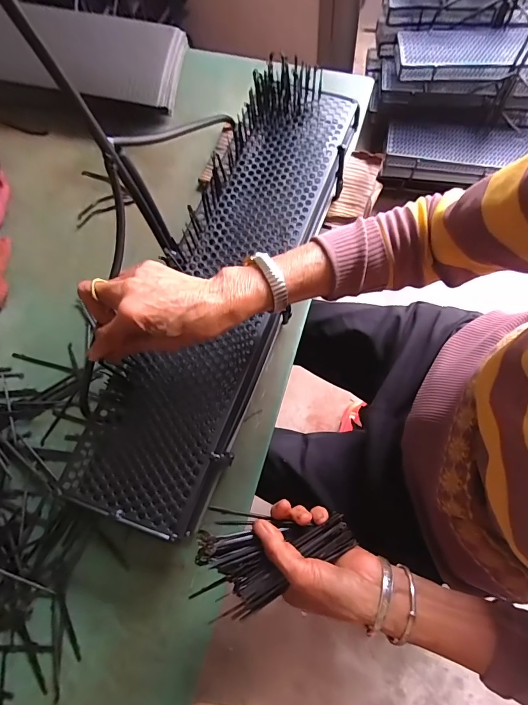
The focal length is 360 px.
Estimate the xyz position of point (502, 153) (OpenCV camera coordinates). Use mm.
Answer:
(739, -596, 1136)

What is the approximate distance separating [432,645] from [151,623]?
30.5 centimetres

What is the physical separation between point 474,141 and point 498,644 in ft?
4.378

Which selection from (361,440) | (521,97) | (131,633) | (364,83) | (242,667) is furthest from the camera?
(521,97)

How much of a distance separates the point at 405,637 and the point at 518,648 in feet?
0.302

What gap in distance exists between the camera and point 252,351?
413 millimetres

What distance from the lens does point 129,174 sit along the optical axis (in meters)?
0.377

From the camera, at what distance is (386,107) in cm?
122.0

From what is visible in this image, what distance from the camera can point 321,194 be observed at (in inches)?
19.40

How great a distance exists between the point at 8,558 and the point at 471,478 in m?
0.522

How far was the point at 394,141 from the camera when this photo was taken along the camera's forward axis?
114.1cm

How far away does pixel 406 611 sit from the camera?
0.261 meters

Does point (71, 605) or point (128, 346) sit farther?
point (71, 605)

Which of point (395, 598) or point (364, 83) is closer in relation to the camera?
point (395, 598)

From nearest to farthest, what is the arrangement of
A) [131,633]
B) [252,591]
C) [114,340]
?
[252,591]
[114,340]
[131,633]

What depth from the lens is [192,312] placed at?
33.1 centimetres

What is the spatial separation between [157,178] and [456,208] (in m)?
0.478

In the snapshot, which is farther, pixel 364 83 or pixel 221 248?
pixel 364 83

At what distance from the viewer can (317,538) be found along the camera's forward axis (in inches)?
12.35

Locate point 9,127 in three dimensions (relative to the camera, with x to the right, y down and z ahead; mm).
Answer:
(-433, -376, 726)

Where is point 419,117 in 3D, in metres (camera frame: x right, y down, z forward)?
(0.513, -0.740, 1.236)

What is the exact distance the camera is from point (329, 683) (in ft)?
2.610

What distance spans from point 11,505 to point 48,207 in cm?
45.5
